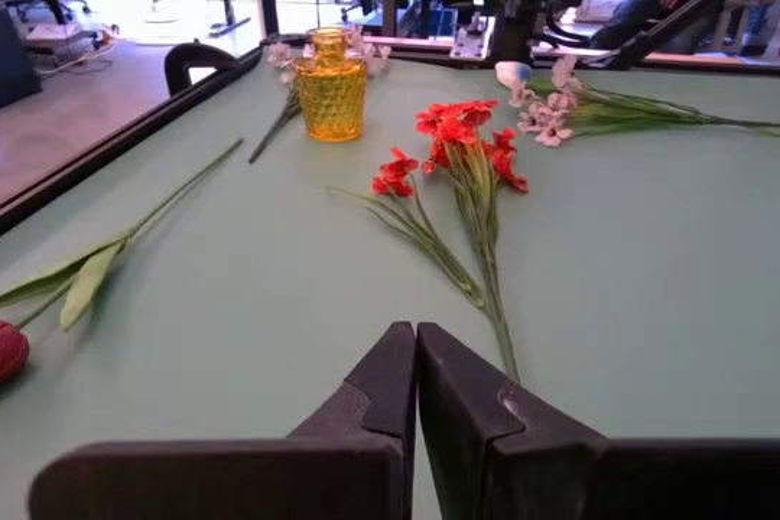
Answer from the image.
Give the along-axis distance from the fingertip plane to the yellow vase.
388 mm

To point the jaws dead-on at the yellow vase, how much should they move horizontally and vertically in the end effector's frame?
52 mm to the left; 75 mm up

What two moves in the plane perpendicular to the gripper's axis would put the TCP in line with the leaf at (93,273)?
195 mm to the left; 55 mm down

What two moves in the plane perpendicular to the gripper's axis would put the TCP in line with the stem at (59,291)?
211 mm to the left; 62 mm down

